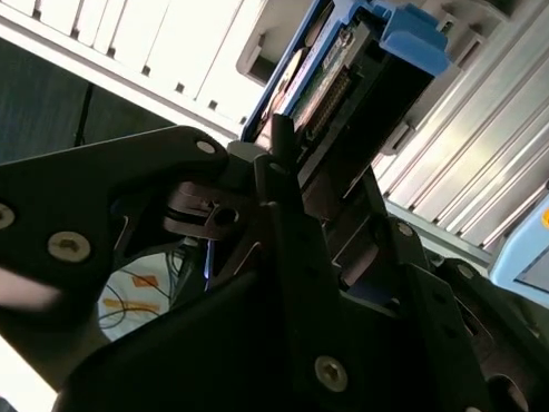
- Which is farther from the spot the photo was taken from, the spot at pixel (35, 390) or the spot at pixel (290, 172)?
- The spot at pixel (290, 172).
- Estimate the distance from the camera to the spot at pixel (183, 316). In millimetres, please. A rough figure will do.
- 74 mm.
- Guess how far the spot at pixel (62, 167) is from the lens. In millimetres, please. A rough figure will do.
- 86 mm.
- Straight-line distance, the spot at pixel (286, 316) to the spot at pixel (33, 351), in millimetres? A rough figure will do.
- 39 mm.
